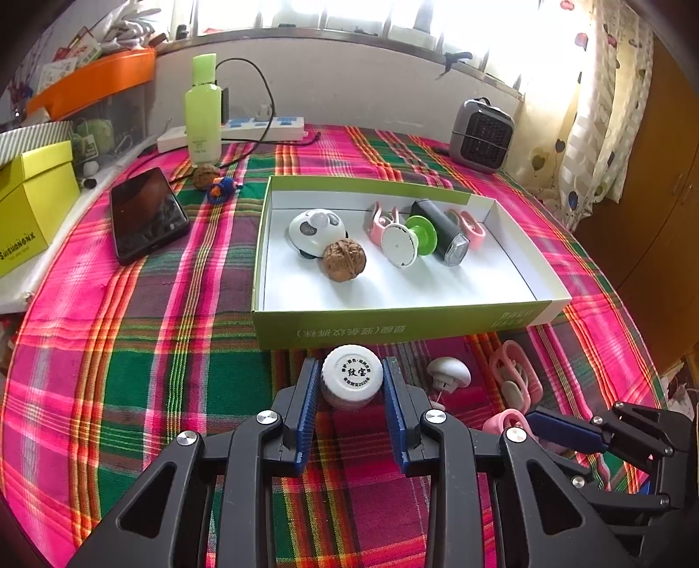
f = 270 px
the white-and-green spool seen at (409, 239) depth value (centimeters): 18.3
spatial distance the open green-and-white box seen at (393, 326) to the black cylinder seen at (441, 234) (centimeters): 10.7
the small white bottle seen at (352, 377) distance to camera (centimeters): 10.9
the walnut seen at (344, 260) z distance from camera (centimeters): 17.3
